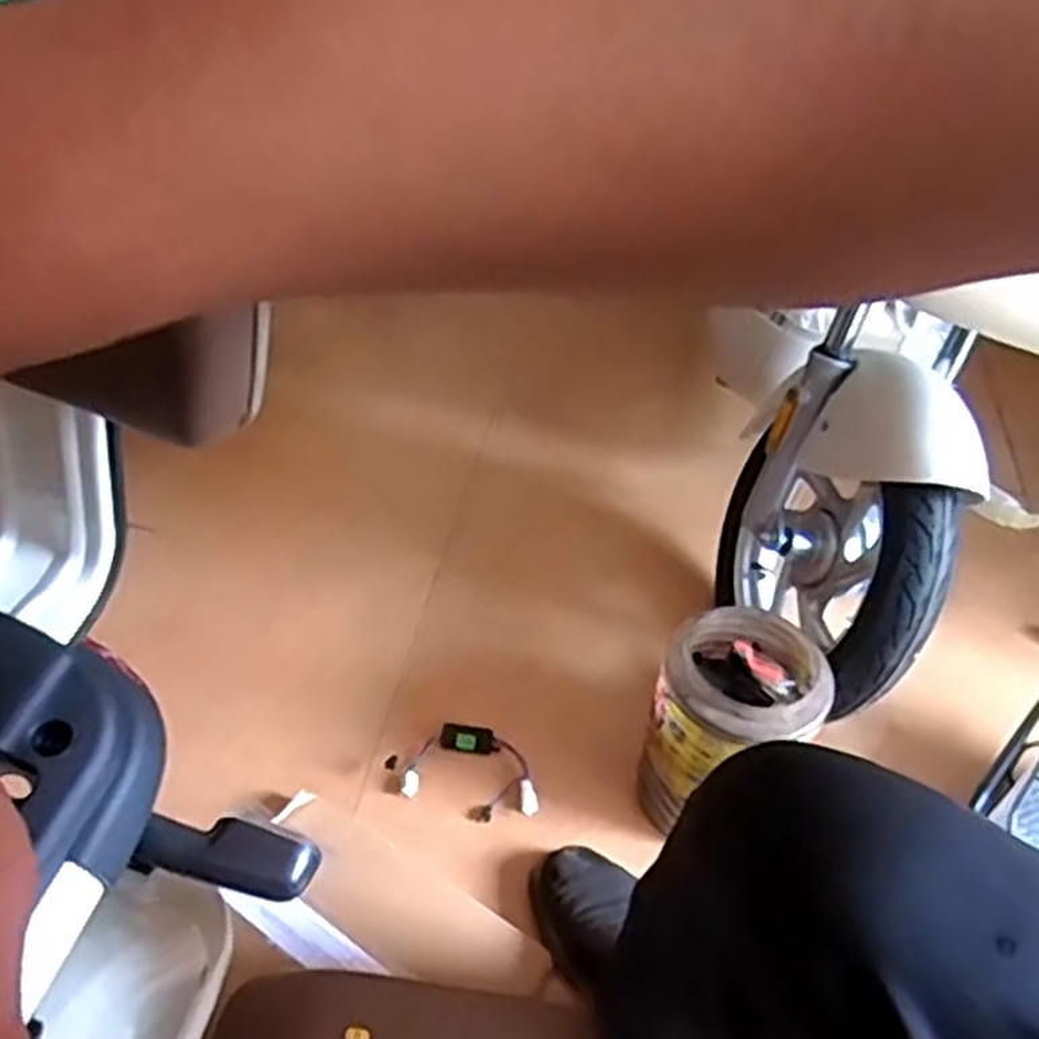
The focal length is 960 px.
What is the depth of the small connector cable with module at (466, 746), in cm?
103.2
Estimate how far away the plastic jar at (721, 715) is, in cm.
96.6
